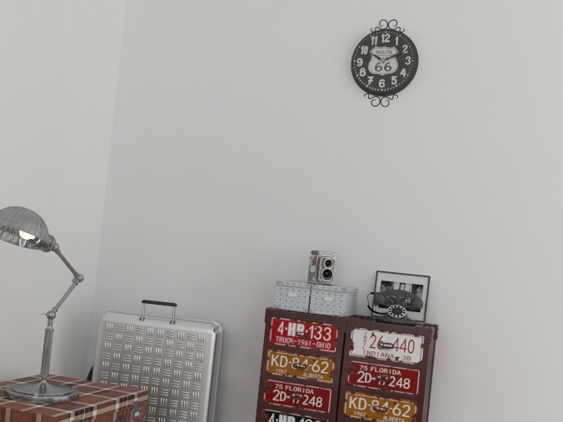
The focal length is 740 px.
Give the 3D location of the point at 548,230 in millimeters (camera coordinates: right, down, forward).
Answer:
(1194, 86, 3274)

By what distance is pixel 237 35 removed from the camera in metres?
3.84

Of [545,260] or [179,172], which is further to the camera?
[179,172]

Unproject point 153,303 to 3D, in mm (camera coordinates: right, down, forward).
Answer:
(-608, 441, 3519)

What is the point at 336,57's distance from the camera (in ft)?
12.0

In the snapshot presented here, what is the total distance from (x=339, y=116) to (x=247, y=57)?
582 mm

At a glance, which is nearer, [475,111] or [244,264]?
[475,111]

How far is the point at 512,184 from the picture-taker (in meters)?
3.34

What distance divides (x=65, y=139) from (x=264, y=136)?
0.97m

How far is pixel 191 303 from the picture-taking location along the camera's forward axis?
149 inches

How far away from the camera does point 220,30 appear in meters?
3.87

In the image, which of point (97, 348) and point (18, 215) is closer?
point (18, 215)

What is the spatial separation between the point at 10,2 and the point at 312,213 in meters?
1.63

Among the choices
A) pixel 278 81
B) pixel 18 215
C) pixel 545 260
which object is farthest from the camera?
pixel 278 81

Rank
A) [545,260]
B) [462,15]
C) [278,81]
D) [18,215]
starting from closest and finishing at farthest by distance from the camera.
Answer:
1. [18,215]
2. [545,260]
3. [462,15]
4. [278,81]

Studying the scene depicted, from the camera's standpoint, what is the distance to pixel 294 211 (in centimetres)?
365

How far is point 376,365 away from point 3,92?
1.98 metres

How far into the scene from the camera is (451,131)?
136 inches

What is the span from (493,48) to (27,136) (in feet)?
7.09

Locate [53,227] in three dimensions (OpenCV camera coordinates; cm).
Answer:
(-110, 8, 359)

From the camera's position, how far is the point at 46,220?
139 inches

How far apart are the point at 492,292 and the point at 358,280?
2.05 ft

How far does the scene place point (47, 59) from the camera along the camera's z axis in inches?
136
